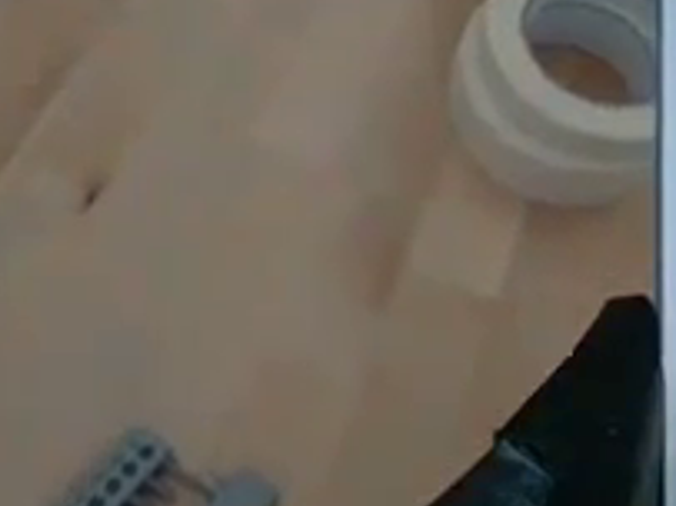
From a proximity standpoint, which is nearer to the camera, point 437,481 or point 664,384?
point 664,384

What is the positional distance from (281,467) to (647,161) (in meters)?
0.20

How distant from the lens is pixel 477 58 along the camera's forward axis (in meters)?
0.48

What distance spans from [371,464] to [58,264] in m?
0.15

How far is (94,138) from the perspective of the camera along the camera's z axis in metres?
0.52

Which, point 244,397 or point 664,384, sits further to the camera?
point 244,397

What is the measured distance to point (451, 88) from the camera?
0.53m

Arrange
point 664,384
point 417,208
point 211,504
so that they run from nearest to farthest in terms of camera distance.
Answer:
point 664,384
point 211,504
point 417,208

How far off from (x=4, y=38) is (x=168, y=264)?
0.452 feet

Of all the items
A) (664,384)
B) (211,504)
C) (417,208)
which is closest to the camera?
(664,384)

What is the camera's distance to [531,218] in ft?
1.65

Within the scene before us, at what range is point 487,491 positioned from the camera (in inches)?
2.72

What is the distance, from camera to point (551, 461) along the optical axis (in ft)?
0.24

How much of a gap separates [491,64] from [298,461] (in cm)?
18.2

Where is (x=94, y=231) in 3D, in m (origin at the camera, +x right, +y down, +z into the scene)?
(-0.097, -0.010, 0.496)

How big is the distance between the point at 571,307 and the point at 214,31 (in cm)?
21.6

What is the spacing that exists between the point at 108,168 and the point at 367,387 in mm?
150

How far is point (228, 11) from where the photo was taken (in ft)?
1.80

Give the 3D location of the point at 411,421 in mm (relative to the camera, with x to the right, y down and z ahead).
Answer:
(32, 69, 461)

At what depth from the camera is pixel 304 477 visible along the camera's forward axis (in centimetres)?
45.1

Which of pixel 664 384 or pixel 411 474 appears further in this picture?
pixel 411 474

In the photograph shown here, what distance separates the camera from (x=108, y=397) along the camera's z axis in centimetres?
46.5

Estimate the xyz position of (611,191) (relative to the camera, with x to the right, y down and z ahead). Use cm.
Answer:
(12.3, -2.7, 48.3)
